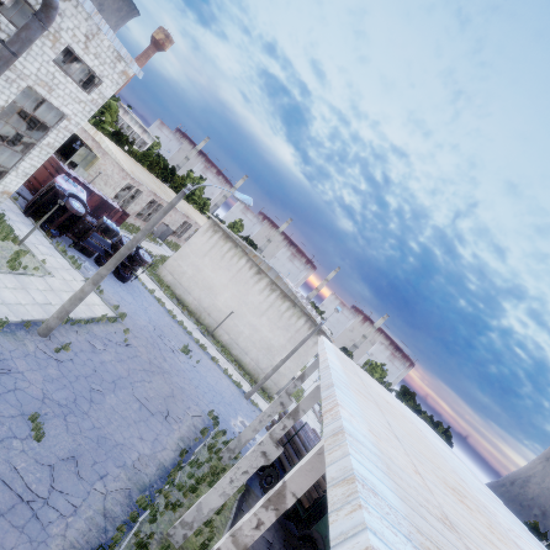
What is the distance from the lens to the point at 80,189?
28405 mm

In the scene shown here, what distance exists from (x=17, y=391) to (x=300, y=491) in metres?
10.9

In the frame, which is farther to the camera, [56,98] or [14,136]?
[14,136]

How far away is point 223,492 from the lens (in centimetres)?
1336

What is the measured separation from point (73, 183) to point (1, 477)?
22.2 m

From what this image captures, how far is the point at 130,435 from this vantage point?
16196mm

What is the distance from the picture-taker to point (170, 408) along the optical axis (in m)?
20.6

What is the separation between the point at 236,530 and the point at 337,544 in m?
5.69

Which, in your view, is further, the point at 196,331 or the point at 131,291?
the point at 196,331

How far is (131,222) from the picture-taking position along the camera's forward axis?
48.7m

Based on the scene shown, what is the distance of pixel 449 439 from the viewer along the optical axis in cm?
5246

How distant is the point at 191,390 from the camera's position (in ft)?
80.4

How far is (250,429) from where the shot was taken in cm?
2031

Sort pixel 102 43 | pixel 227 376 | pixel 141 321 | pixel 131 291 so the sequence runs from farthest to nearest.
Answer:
1. pixel 227 376
2. pixel 131 291
3. pixel 141 321
4. pixel 102 43

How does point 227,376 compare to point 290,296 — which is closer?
point 227,376

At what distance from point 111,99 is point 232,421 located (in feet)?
161

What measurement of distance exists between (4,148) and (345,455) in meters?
25.1

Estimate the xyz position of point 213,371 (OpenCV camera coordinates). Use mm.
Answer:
(-4670, 7497, 30444)

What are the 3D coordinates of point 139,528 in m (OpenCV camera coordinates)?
(-4.36, 8.23, 12.81)

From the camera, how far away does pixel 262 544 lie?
17.4m

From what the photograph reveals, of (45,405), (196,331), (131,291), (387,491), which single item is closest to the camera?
(387,491)

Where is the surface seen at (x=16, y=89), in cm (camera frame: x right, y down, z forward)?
(-1130, -811, 1765)

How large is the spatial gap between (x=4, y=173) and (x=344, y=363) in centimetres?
1960
